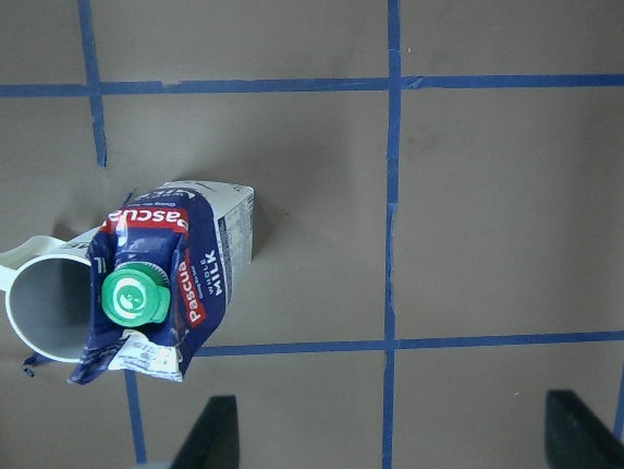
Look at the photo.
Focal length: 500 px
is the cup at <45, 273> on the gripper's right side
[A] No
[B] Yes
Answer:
A
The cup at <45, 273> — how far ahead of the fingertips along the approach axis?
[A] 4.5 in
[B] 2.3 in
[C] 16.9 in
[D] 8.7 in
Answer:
D
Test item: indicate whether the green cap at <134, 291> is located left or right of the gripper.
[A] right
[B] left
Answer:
B
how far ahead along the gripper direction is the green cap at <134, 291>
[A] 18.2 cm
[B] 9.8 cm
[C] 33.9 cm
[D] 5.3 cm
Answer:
B
